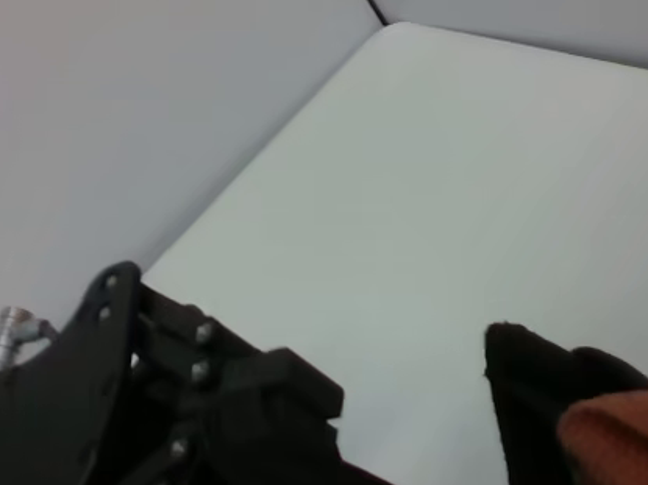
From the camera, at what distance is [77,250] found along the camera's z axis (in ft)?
2.295

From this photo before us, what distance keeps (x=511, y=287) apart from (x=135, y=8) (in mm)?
341

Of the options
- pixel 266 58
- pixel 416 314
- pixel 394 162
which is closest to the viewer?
pixel 416 314

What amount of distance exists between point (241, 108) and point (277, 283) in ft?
0.633

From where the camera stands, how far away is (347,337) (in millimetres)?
532

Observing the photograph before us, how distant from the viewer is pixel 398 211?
1.902 ft

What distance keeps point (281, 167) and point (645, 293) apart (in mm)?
315

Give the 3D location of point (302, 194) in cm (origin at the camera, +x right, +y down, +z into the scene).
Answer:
(-1.5, -3.3, 64.9)

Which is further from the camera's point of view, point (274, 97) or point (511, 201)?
point (274, 97)

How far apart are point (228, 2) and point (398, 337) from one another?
31.8 cm

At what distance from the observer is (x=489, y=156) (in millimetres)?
565

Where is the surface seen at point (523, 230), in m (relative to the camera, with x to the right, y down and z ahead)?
(0.109, -0.007, 0.510)

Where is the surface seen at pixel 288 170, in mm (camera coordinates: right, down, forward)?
(-25, -51, 676)

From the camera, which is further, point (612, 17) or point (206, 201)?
point (206, 201)

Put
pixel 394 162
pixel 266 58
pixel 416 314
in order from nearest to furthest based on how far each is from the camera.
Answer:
pixel 416 314
pixel 394 162
pixel 266 58

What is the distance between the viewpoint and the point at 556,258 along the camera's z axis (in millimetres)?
485

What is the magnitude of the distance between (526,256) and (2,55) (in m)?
0.360

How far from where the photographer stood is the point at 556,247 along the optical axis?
489 mm

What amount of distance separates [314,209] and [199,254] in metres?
0.097

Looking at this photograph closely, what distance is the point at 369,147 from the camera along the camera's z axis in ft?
2.099

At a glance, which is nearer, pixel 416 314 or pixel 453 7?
pixel 416 314

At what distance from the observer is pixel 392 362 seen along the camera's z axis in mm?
501

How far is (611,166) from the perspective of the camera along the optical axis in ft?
1.660
